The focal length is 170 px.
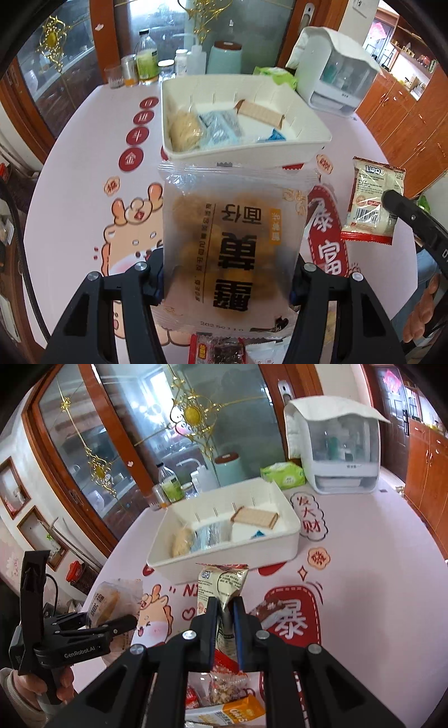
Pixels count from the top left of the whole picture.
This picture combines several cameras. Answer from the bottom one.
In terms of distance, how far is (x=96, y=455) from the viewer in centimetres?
61.8

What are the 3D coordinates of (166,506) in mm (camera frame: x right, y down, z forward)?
(-250, -219, 689)

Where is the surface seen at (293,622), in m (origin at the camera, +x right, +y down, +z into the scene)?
(0.113, 0.107, 0.249)

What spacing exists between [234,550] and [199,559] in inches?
2.65

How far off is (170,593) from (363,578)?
406mm

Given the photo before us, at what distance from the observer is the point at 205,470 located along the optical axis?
0.548 m

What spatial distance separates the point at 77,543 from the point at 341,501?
1.845 metres

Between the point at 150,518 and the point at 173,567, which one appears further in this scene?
the point at 150,518

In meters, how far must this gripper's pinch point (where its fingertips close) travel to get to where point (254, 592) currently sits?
0.192

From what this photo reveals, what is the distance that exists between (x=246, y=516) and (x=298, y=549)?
0.174 m

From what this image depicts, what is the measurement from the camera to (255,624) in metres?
0.087

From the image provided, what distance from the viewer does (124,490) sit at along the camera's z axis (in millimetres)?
827

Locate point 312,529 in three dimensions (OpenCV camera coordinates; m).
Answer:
(0.207, -0.066, 0.366)

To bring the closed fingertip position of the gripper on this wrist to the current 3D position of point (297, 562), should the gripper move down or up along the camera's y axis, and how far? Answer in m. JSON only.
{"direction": "up", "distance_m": 0.026}

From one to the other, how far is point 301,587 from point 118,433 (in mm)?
872

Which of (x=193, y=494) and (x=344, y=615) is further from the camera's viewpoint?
(x=193, y=494)

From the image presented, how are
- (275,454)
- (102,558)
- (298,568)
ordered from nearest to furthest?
(298,568) < (275,454) < (102,558)

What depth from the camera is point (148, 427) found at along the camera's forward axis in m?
0.505

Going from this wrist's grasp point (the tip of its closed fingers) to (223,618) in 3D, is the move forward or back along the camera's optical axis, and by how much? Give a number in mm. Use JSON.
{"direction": "back", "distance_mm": 20}

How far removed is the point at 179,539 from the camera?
433 millimetres

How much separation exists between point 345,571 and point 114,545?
4.825 ft

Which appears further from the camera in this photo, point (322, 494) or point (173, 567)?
point (322, 494)

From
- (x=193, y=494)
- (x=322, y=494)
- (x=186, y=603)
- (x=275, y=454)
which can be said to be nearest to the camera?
(x=186, y=603)

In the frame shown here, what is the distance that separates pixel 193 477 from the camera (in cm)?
61.3

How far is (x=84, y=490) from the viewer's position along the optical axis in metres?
0.821

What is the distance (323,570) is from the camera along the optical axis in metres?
0.288

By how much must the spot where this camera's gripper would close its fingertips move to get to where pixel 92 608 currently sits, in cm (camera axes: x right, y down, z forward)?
(-15.5, 2.3, 2.1)
